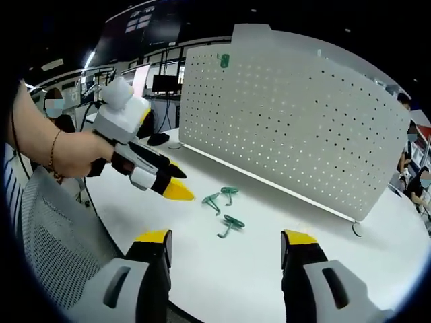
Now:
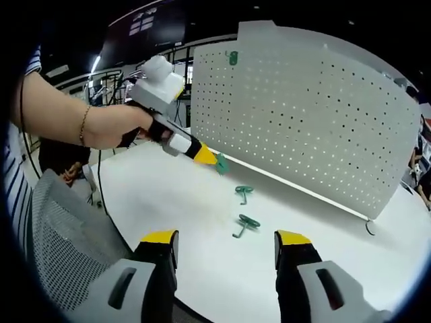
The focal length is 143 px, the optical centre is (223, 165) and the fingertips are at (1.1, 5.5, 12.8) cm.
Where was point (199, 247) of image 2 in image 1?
[186, 247]
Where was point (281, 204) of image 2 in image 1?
[264, 205]
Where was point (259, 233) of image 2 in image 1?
[244, 233]
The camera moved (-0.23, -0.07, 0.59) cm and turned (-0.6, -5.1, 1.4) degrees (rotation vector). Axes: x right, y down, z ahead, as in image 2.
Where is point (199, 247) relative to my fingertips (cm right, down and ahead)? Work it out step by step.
Same point in image 1: (186, 247)
Lens distortion: too large to triangulate
Depth ≈ 20.5 cm
Right of the camera ≈ -4.0 cm
Down from the camera ≈ 13.7 cm
From the fingertips = (right, down, depth) - fingertips = (-4.0, 13.7, 20.5) - (1.1, 5.5, 12.8) = (-5.1, 8.2, 7.7) cm
If I closed now, would that point be between the fingertips? no
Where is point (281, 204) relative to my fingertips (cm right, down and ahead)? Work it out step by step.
Same point in image 1: (264, 205)
Lens distortion: small
Corrected for the turn = (264, 205) rotated by (0.6, 5.1, -1.4) degrees = (279, 203)
Shift in x = 279 - 281 = -2 px, too small to triangulate
Depth ≈ 30.5 cm
Right of the camera ≈ 13.4 cm
Down from the camera ≈ 9.1 cm
From the fingertips = (right, down, depth) - fingertips = (13.4, 9.1, 30.5) - (1.1, 5.5, 12.8) = (12.3, 3.6, 17.7) cm
If I closed now, would that point be between the fingertips? no
